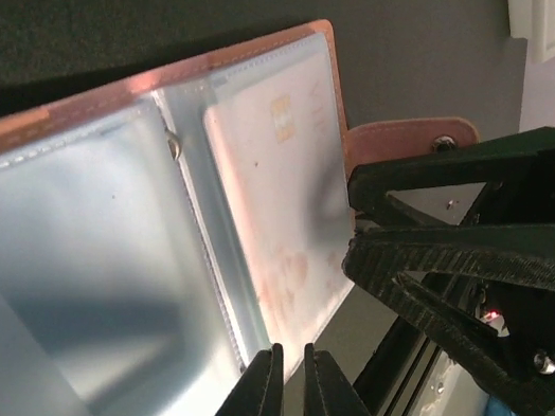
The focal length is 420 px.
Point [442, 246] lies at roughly 11 cm from the camera.
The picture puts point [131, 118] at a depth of 8 cm.
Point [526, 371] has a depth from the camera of 12 cm.
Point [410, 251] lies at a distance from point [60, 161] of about 9 cm.
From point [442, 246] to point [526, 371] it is 5 cm.
